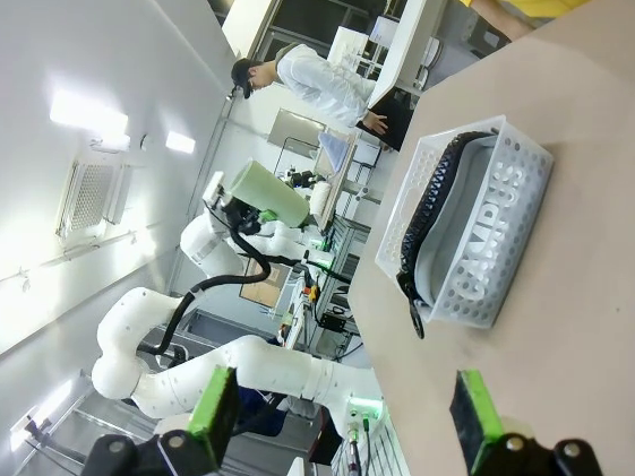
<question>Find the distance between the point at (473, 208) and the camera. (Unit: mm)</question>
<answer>360mm.</answer>
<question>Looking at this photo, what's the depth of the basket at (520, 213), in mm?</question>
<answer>369mm.</answer>
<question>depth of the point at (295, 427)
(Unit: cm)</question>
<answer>399.4cm.</answer>
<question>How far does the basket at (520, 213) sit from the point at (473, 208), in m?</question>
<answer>0.055m.</answer>
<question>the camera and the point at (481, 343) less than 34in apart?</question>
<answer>Yep.</answer>
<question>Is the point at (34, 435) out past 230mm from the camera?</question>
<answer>Yep.</answer>
